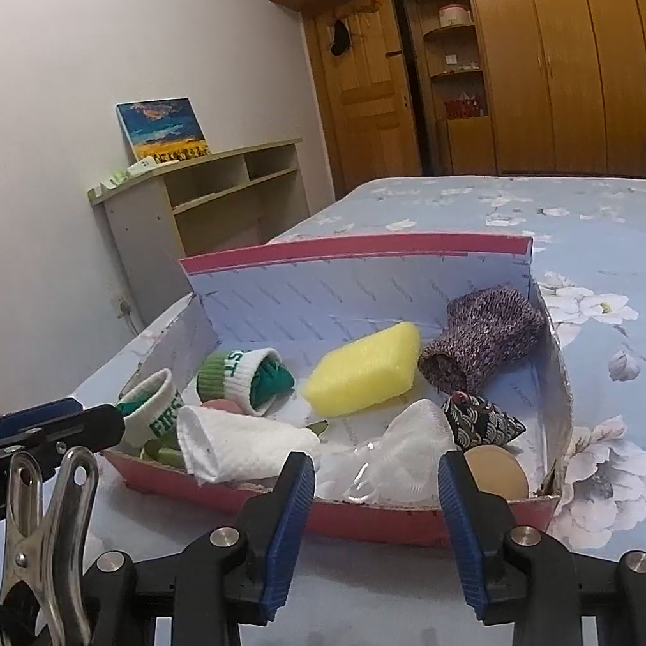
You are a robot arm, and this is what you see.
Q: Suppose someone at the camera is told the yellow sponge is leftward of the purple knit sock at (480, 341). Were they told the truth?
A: yes
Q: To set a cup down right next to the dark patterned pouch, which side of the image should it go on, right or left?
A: right
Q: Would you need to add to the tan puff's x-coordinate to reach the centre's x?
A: no
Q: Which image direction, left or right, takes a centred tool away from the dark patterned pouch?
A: left
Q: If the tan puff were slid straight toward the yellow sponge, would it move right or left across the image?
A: left
